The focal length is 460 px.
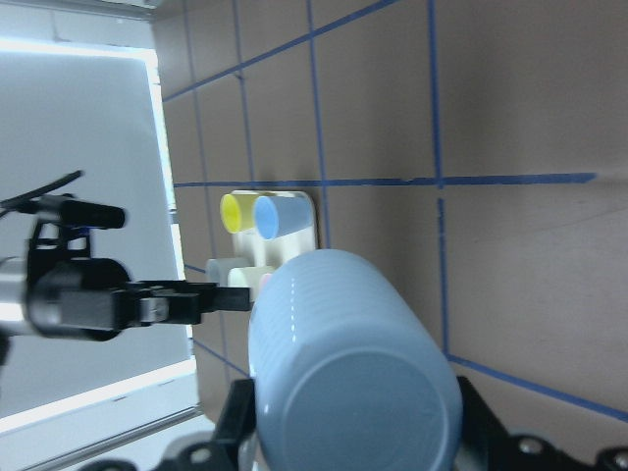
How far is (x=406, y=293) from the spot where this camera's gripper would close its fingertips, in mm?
510

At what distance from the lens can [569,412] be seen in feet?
1.621

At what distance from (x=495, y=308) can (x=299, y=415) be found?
1.573 ft

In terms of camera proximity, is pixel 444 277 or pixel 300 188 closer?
pixel 444 277

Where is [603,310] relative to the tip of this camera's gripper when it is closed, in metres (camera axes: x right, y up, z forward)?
(0.273, -0.015, 0.289)

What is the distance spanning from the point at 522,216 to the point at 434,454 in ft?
1.406

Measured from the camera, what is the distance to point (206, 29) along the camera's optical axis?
0.985 metres

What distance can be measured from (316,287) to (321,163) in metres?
0.621

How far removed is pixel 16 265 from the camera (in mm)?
381

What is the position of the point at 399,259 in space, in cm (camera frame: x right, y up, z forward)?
(12.1, -3.3, 65.6)

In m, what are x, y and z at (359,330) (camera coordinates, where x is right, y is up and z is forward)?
(0.012, -0.025, 0.123)

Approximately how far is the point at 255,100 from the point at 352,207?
12.74 inches

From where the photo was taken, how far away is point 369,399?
4.84 inches

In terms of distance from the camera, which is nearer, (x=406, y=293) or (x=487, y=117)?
(x=487, y=117)

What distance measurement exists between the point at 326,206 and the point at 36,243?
0.470 metres

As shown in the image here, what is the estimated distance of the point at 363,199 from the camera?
0.696 meters

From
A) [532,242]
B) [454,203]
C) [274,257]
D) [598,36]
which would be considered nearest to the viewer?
[598,36]

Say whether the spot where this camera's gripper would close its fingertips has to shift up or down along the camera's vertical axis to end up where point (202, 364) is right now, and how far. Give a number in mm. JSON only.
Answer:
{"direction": "down", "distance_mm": 315}

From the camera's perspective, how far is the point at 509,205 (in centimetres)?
51.0

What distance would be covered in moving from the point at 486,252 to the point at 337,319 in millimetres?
459

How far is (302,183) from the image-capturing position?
2.663 feet

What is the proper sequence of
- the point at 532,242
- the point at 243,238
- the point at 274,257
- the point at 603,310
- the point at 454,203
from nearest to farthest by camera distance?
the point at 603,310 → the point at 532,242 → the point at 454,203 → the point at 274,257 → the point at 243,238

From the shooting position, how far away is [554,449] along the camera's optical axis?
10.8cm

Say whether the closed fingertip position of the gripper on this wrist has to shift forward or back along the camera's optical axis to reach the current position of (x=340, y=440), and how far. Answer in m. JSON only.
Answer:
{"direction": "back", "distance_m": 0.037}

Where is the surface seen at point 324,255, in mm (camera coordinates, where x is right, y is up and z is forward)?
(4, -8, 189)

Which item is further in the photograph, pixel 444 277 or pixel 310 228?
pixel 310 228

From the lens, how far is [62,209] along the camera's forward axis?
376 mm
